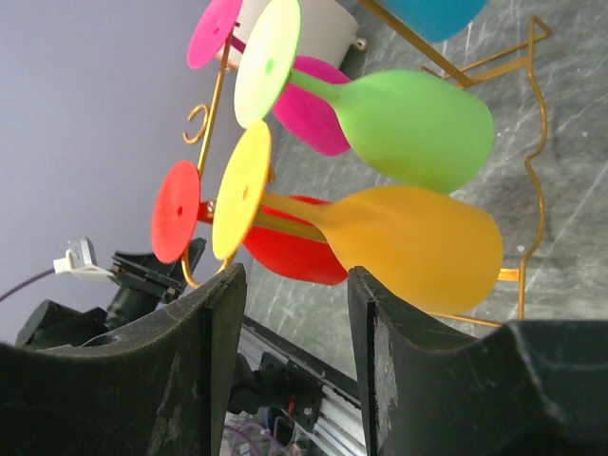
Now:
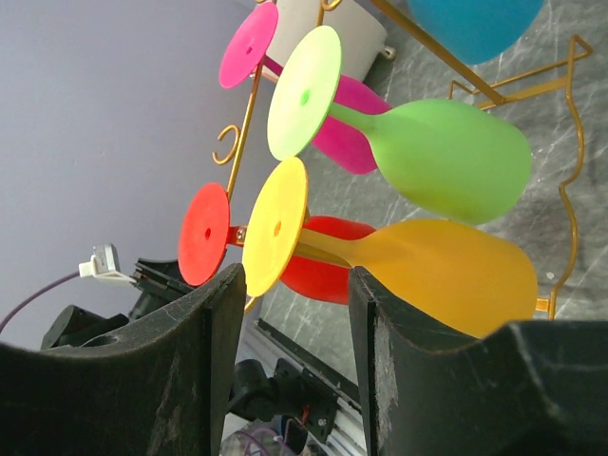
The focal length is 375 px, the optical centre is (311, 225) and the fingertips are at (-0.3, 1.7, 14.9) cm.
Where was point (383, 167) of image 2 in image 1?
[350, 137]
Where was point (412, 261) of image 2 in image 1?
[381, 223]
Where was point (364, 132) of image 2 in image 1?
[329, 101]
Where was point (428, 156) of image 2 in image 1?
[393, 122]
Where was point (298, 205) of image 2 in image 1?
[262, 164]
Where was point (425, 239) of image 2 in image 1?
[393, 202]
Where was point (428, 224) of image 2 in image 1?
[398, 190]
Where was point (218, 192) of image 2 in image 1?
[190, 169]
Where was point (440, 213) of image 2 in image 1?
[409, 182]
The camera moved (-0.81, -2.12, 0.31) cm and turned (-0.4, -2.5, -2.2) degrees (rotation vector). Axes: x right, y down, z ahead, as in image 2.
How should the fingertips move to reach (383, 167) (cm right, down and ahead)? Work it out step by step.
Same point in image 1: (350, 137)
Lens distortion: small
Without the rotation = (350, 137) rotated by (0.4, 2.5, 2.2) degrees = (370, 136)
Shift in y = 136 − 167 = -31 px
Pixels from centre = 136 − 225 = -89 px
Depth = (focal length × move down − pixels from centre × move ahead) / shift = (375 × (-2.12) − (-89) × 0.31) / (-31) = (-795 − (-27.59)) / (-31) = -767.41 / (-31) = 24.8 cm
Right of the camera = (x − centre x) × depth / focal length = (383 − 311) × 24.8 / 375 = 4.8 cm
Down from the camera = (y − centre y) × depth / focal length = (167 − 225) × 24.8 / 375 = -3.8 cm
Offset = (right, down, depth) − fingertips = (4.8, -3.8, 24.8) − (-0.3, 1.7, 14.9) = (5.1, -5.5, 9.9) cm
Would the fingertips close on that exact spot? no
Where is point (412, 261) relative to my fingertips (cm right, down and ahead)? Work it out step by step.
Same point in image 1: (381, 223)
Lens distortion: small
Without the rotation = (381, 223) rotated by (0.4, 2.5, 2.2) degrees = (398, 223)
Shift in y = 223 − 261 = -38 px
Pixels from centre = 223 − 225 = -2 px
Depth = (focal length × move down − pixels from centre × move ahead) / shift = (375 × (-2.12) − (-2) × 0.31) / (-38) = (-795 − (-0.62)) / (-38) = -794.38 / (-38) = 20.9 cm
Right of the camera = (x − centre x) × depth / focal length = (412 − 311) × 20.9 / 375 = 5.6 cm
Down from the camera = (y − centre y) × depth / focal length = (261 − 225) × 20.9 / 375 = 2.0 cm
Offset = (right, down, depth) − fingertips = (5.6, 2.0, 20.9) − (-0.3, 1.7, 14.9) = (5.9, 0.3, 6.0) cm
Would the fingertips close on that exact spot? no
